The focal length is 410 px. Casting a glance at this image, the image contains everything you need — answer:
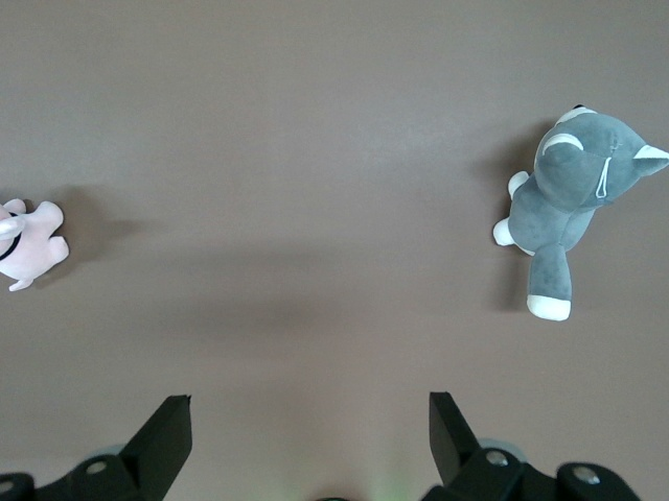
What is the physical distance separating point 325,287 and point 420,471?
36.4 centimetres

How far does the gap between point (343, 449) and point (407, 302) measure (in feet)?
0.92

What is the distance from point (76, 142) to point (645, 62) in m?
0.84

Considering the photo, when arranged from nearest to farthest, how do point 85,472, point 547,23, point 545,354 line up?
point 85,472 → point 547,23 → point 545,354

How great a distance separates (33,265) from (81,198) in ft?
0.39

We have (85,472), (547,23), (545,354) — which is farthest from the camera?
(545,354)

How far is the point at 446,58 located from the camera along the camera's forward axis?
22.78 inches

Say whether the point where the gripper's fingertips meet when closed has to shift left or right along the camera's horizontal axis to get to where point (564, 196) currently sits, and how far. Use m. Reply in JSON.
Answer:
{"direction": "right", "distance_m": 0.287}

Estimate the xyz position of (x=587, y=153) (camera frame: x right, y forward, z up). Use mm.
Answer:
(283, 452, 111)

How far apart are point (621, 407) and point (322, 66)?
0.72 metres

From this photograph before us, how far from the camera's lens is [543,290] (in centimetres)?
51.9

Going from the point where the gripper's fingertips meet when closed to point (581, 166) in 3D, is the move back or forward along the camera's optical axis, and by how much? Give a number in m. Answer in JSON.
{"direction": "forward", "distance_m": 0.292}

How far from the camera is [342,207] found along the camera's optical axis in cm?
61.8

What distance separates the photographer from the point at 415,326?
64.7cm

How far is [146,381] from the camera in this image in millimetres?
674

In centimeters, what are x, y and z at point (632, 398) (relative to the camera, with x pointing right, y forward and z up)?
(48.5, 65.7, -24.0)

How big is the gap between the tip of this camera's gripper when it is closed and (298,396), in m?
0.54

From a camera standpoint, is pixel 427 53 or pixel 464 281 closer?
pixel 427 53

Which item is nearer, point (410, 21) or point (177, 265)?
point (410, 21)

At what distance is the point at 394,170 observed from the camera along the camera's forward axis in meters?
0.61

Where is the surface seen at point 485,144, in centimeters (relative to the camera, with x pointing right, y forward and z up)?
(22.0, 59.7, 16.0)

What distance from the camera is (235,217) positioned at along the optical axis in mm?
625

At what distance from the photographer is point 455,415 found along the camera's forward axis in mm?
127

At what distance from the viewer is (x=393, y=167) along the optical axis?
23.87 inches

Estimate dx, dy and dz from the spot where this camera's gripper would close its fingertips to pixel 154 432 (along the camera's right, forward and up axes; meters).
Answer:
(-0.045, -0.042, 0.005)

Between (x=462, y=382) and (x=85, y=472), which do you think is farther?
(x=462, y=382)

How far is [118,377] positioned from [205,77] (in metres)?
0.51
